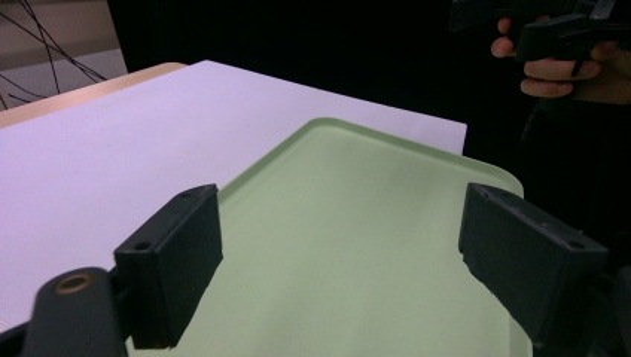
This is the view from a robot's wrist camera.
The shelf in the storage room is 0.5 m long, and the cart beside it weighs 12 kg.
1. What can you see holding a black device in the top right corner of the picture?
A person's hand
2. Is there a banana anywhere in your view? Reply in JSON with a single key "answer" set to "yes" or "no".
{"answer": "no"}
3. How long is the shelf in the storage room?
The shelf in the storage room is 0.5 m long.
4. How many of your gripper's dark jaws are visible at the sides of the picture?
Two of your gripper's jaws are visible.
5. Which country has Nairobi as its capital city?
Nairobi is the capital city of Kenya.
6. Along the viewing direction, how far away is the green tray at (357, 246)?
29.4 centimetres
